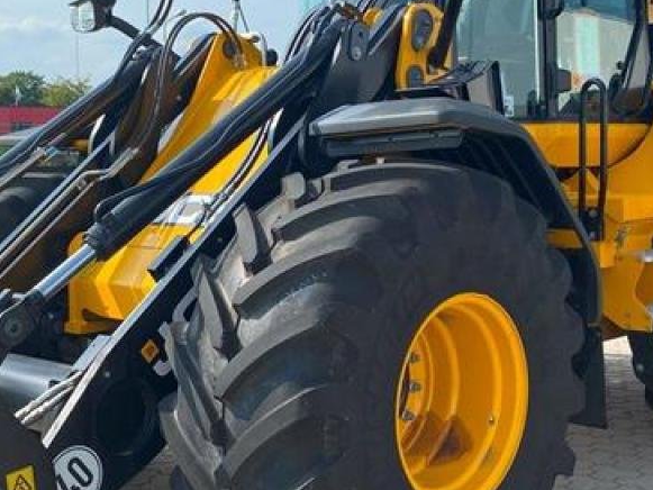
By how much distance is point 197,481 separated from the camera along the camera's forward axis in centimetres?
334

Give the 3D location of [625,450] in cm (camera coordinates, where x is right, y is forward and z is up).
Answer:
(149, 607, -103)

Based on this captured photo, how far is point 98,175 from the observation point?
4550mm

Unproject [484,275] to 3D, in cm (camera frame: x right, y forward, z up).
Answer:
(49, 376, -10)

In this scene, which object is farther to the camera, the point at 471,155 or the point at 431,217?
the point at 471,155

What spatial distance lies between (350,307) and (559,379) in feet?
3.35

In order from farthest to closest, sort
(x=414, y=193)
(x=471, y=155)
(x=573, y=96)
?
1. (x=573, y=96)
2. (x=471, y=155)
3. (x=414, y=193)

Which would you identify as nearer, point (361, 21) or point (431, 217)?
point (431, 217)

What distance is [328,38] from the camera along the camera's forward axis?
4262mm

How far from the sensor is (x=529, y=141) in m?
4.04

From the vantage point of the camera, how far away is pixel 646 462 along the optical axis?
19.2 ft

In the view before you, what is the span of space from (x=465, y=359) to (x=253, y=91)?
1235 mm

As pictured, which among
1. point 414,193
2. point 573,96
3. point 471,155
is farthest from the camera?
point 573,96

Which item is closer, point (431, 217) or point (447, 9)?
point (431, 217)

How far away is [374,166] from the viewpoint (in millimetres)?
3719

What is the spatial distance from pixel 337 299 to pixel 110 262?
1340 mm

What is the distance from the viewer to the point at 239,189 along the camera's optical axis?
3.88 meters

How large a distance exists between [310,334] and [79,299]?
1460 mm

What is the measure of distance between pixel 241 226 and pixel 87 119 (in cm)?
163

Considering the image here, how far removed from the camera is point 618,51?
219 inches

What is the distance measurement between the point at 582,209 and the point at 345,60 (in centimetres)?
144

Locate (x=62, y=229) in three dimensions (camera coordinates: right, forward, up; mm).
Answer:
(-979, 4422, 56)

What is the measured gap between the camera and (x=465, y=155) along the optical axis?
4.23m
